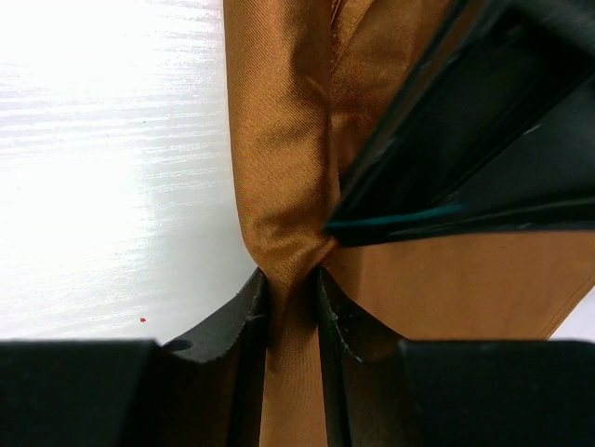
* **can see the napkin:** Y
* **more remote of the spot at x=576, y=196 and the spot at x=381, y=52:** The spot at x=381, y=52
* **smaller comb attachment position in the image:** Not in the image
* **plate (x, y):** Plate not found
